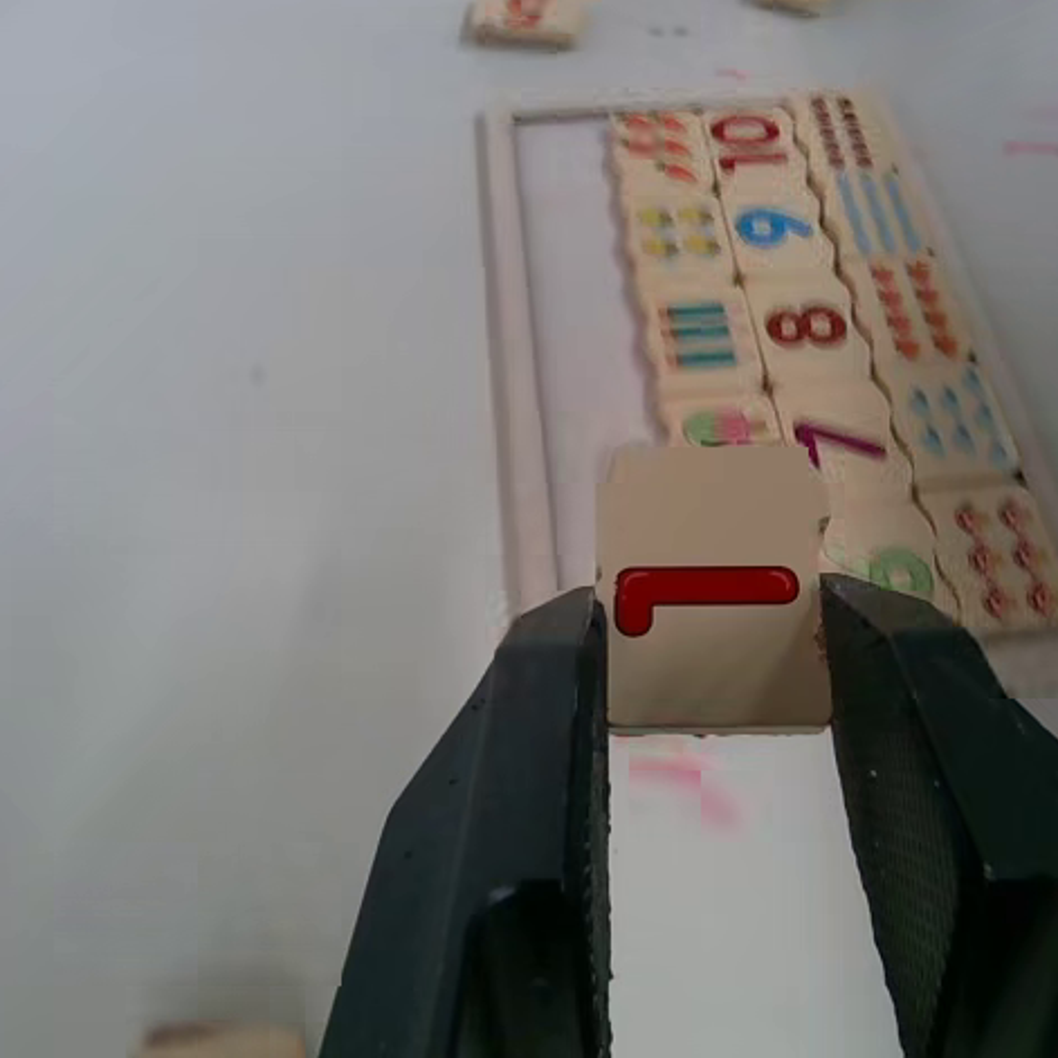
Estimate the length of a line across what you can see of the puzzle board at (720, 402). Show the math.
Actual size ≈ 13.3 cm
Opposite edges: (498, 416), (1014, 384)
Size in pixels = √((1014 - 498)² + (416 - 384)²) = 517 px
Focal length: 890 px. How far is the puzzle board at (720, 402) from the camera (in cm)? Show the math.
Distance from the camera = focal length · actual size / size in pixels = 890 · 13.3 / 517 = 22.9 cm
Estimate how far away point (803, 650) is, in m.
0.10
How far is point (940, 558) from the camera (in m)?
0.20
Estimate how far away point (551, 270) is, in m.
0.24
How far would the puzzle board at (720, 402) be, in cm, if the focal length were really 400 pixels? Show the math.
Distance from the camera = focal length · actual size / size in pixels = 400 · 13.3 / 517 = 10.3 cm
